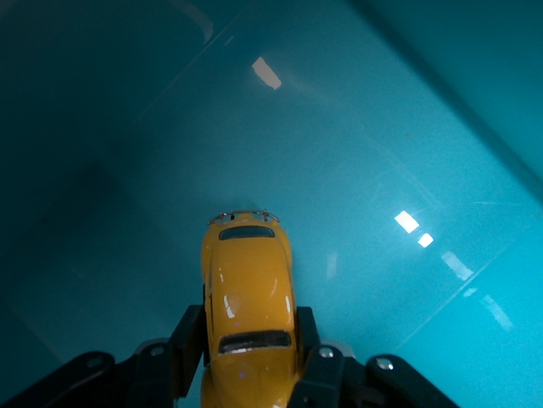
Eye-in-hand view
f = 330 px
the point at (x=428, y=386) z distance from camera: 9.7 centimeters
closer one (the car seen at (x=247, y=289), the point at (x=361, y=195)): The car seen at (x=247, y=289)
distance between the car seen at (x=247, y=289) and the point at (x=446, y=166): 14.6 centimeters
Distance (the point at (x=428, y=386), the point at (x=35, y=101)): 18.5 centimeters
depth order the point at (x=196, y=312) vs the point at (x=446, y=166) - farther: The point at (x=446, y=166)
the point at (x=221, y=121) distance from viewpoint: 20.5 centimeters
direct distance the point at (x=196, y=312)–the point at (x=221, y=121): 11.6 centimeters
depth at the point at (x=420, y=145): 20.2 centimeters
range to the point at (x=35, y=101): 14.1 centimeters
